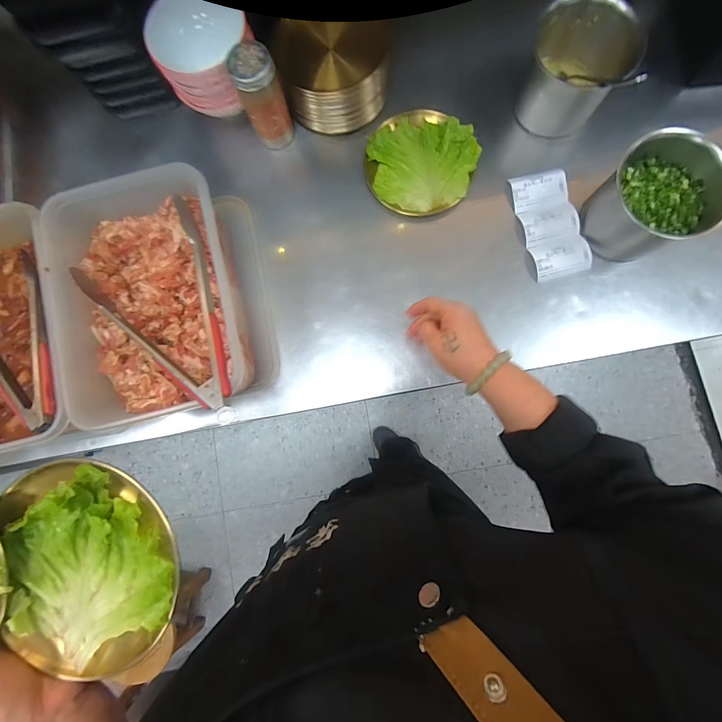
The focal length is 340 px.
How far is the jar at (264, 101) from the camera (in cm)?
47.7
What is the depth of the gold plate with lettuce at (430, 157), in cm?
50.2
